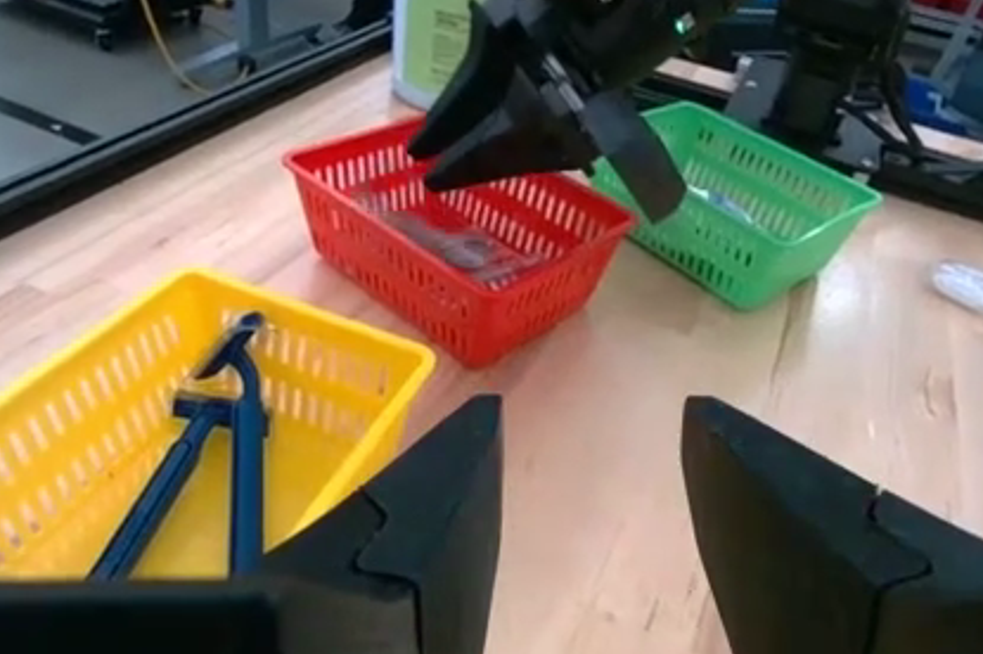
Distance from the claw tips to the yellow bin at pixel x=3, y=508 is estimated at 8.9 inches.
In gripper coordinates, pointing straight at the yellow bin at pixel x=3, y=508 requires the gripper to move down.
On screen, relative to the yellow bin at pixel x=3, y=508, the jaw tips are higher.
